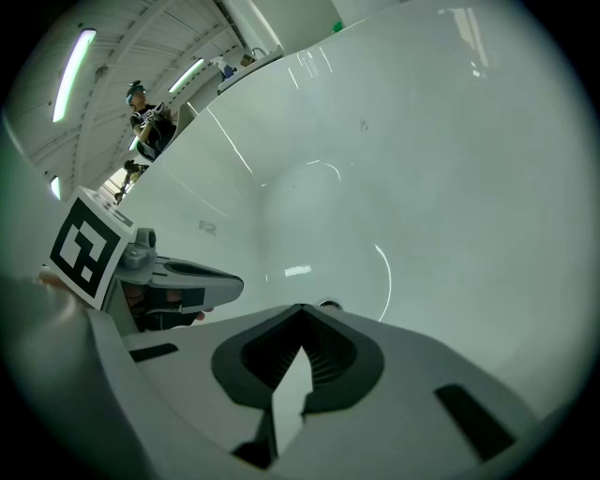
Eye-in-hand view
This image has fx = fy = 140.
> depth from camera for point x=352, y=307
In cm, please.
~28.6 centimeters.
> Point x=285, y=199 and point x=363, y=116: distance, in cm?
~41.2 centimeters.
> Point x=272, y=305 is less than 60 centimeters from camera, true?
Yes.
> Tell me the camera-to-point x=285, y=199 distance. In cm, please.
~58.3 centimeters.
